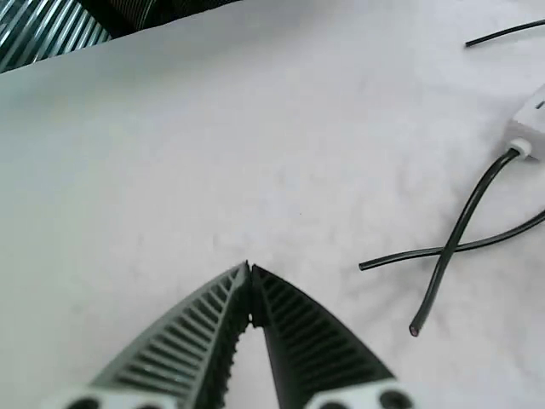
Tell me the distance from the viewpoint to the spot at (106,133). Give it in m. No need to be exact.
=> Approximately 0.27 meters.
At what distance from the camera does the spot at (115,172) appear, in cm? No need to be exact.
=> Approximately 26 centimeters.
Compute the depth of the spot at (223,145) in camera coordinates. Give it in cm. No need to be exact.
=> Approximately 24 centimeters.
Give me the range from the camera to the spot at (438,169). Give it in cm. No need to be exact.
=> Approximately 20 centimeters.
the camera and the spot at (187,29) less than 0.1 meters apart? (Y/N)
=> N.
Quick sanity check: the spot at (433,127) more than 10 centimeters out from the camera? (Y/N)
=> Y.
